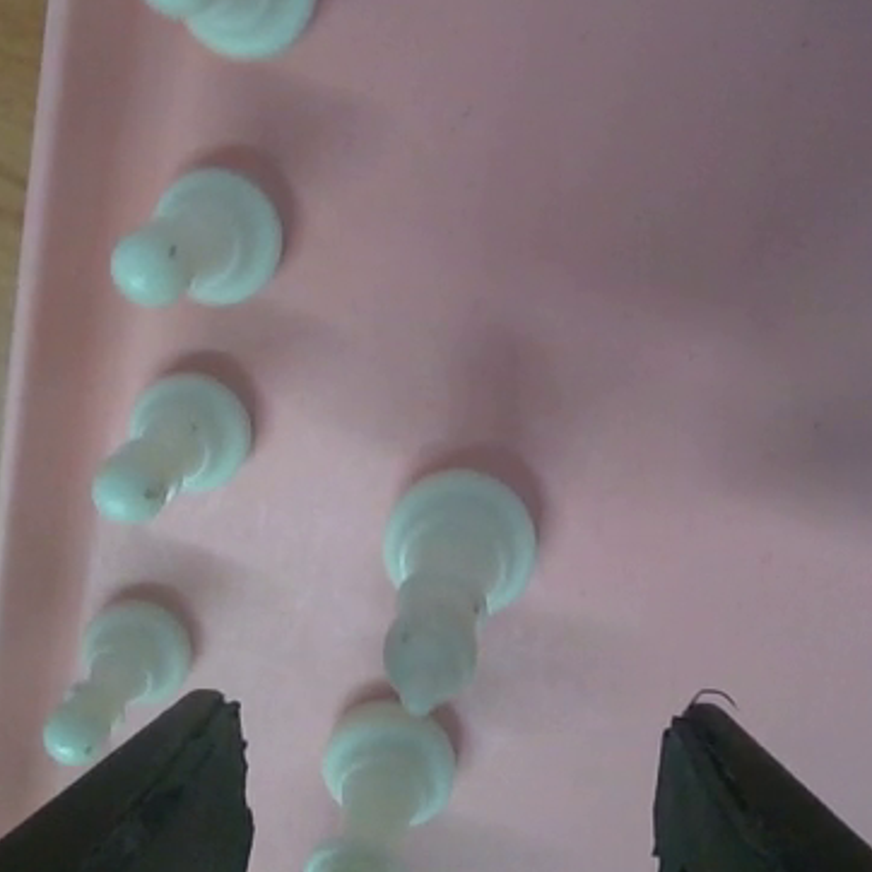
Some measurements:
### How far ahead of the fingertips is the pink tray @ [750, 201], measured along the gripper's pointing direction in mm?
Approx. 34 millimeters

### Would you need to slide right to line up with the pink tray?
Yes

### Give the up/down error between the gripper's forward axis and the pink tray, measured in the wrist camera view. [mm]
48 millimeters up

